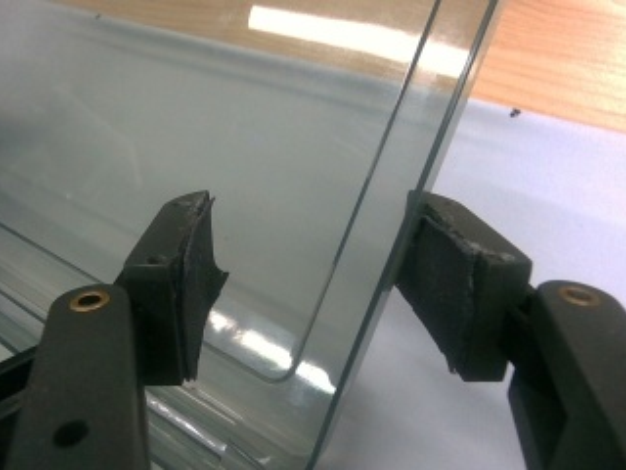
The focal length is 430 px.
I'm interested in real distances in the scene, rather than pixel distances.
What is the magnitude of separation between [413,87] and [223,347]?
0.11 m

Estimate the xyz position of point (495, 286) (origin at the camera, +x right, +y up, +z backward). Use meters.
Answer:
(0.031, -0.009, -0.076)

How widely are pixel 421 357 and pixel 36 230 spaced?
0.16 meters

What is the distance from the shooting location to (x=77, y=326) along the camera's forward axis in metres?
0.06

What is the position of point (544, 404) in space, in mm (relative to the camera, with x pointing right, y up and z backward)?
(36, -26, -69)

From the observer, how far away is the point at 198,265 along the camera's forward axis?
3.34 inches

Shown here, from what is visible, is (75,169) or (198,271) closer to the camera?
(198,271)

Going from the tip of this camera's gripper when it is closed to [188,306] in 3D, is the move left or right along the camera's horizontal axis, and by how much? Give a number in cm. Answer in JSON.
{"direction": "left", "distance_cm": 2.2}

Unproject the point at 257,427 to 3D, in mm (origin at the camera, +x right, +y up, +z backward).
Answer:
(-16, -56, -122)

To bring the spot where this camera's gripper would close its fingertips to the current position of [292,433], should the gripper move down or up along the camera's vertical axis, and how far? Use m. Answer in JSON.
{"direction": "down", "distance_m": 0.050}

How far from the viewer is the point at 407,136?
14.4 centimetres

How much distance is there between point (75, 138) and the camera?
0.599 feet

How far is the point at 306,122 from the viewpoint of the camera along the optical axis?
159mm

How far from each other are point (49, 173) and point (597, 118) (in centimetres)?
21.9

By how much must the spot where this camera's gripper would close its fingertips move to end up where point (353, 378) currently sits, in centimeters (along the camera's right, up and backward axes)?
(1.2, -3.5, -1.1)

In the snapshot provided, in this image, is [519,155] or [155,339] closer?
[155,339]

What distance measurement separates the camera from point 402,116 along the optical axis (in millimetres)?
151

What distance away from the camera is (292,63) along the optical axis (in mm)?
171

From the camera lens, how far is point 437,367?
0.12 m

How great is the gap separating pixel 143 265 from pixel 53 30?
213 mm

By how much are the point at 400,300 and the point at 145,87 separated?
14.3 centimetres

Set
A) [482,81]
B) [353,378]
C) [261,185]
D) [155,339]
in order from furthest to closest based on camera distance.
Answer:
[482,81], [261,185], [353,378], [155,339]

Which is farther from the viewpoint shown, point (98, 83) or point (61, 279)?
point (98, 83)

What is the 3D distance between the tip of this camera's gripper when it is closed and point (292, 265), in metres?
0.03

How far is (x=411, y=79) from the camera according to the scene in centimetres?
15.8

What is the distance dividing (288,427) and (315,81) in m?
0.12

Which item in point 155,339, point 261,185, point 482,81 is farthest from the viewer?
point 482,81
